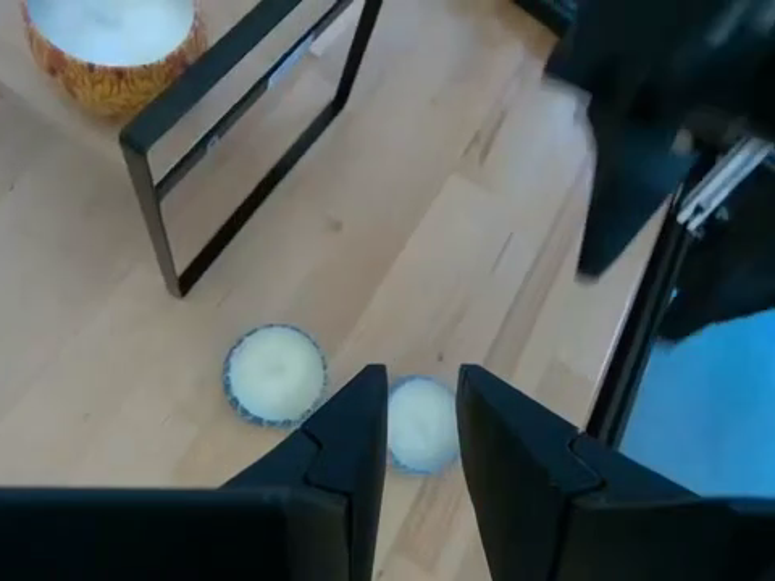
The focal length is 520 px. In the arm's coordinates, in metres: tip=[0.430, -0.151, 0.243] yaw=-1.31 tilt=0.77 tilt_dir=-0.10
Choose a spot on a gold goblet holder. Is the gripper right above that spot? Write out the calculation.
Gold goblet holder: pixel (110, 41)
Where the gripper would land: (263, 455)
Error right in the picture ≈ -0.088 m
Error up in the picture ≈ 0.128 m
Picture right, in the arm's axes = (cos(yaw), sin(yaw)) = (cos(-1.31), sin(-1.31)) = (0.258, -0.966)
Picture up, in the arm's axes = (-sin(yaw), cos(yaw)) = (0.966, 0.258)
Move = error right × picture right + error up × picture up = -0.088 × (0.258, -0.966) + 0.128 × (0.966, 0.258) = (0.101, 0.118) m
Goal = tip + move = (0.430, -0.151) + (0.101, 0.118) = (0.531, -0.033) m
Length of the move = √(0.101² + 0.118²) = 0.155 m
Lined up (within 0.02 m)? 0.155 ≥ 0.02, so no
